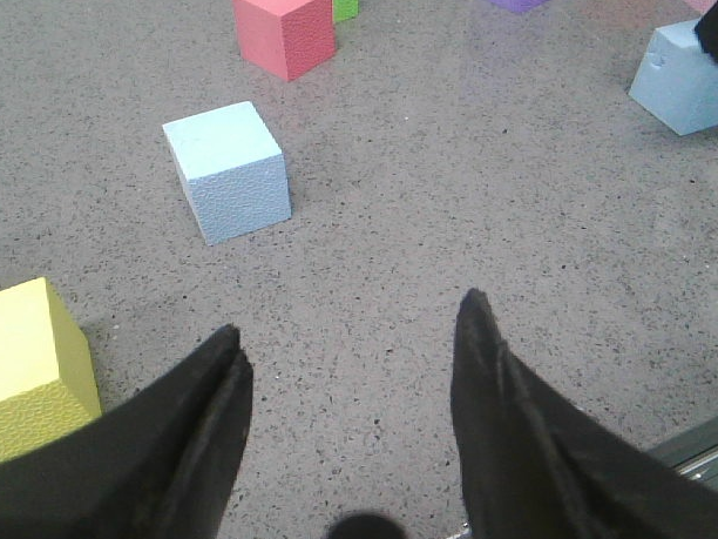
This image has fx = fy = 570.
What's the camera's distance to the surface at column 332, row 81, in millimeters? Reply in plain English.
Measured from the camera, the surface at column 332, row 81 is 495 millimeters away.
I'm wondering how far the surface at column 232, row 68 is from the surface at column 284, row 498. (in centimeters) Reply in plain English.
The distance of the surface at column 284, row 498 from the surface at column 232, row 68 is about 37.6 centimeters.
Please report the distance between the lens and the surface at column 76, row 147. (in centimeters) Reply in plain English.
From the lens, the surface at column 76, row 147 is about 44.2 centimeters away.
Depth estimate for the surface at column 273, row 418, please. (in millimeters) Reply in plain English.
Measured from the camera, the surface at column 273, row 418 is 303 millimeters away.
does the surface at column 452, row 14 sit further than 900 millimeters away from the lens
no
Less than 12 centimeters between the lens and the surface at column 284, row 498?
no
